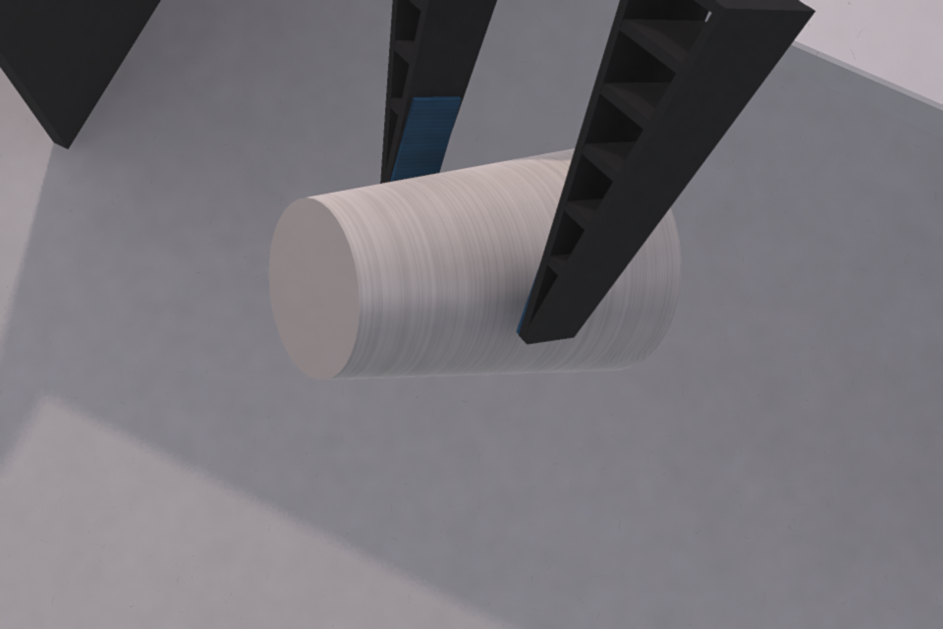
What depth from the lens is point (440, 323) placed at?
375mm

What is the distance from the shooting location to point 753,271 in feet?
5.314

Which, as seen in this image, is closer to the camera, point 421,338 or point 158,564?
point 421,338

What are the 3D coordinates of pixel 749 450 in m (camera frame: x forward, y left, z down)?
(1.561, -0.308, 0.150)

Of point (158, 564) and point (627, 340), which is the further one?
point (158, 564)

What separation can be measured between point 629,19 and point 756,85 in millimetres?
33

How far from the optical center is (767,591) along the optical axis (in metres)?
1.517

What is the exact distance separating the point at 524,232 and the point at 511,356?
3.6 centimetres

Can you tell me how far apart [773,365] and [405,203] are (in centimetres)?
126.5

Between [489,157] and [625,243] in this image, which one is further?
[489,157]

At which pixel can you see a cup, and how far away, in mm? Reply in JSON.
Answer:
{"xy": [451, 279], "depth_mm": 374}

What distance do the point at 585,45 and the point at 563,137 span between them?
12.3 cm

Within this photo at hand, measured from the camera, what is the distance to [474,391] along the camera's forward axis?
158.0 centimetres

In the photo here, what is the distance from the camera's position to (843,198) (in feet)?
5.398

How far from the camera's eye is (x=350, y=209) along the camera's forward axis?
1.214ft

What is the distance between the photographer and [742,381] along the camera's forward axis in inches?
62.31

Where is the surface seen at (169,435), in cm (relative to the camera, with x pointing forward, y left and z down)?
(156.6, 33.5, 13.4)

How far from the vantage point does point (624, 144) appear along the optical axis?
1.149 ft
